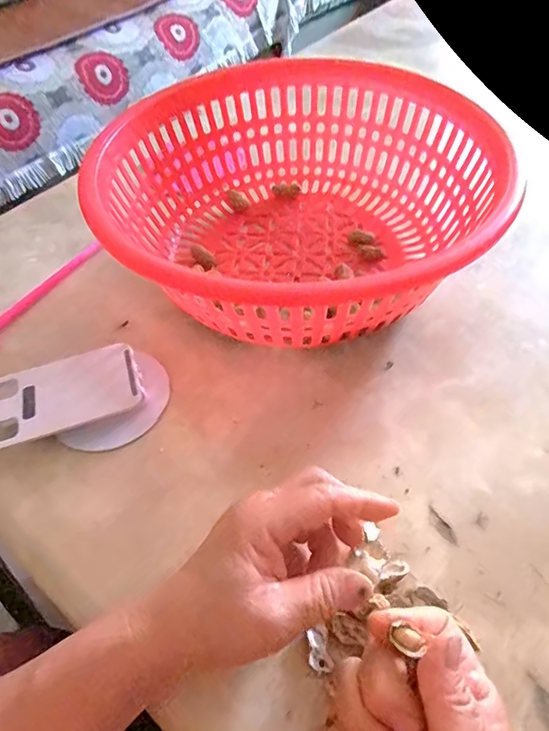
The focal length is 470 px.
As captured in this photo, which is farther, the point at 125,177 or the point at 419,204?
the point at 419,204

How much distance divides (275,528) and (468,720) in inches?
4.15

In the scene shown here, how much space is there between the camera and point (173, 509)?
12.59 inches

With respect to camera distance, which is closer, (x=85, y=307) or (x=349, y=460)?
(x=349, y=460)

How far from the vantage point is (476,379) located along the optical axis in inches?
14.76

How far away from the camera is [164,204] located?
1.561ft

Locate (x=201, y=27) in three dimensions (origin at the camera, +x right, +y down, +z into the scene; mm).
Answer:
(-185, -854, 1203)

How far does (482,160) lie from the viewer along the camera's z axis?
399 mm

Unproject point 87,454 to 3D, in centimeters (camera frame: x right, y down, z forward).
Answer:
(-13.8, 6.6, 34.8)

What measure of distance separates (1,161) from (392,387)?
1064mm

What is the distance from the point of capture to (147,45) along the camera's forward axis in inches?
44.36

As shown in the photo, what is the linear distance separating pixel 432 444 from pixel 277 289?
16.3cm

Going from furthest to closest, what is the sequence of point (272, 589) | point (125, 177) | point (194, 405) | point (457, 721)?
point (125, 177) > point (194, 405) > point (272, 589) > point (457, 721)

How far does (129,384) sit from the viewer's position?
35.9 cm

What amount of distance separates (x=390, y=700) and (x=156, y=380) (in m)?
0.27

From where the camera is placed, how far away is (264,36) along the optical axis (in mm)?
1307

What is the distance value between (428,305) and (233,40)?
3.987 feet

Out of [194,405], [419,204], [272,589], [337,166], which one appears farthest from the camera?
[337,166]

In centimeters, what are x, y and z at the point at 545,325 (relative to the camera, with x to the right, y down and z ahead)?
(23.4, -3.4, 40.4)

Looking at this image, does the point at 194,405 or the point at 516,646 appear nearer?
the point at 516,646

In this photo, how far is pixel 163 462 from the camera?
1.129 ft

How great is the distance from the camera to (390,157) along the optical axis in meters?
0.49

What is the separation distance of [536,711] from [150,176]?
49.5 centimetres
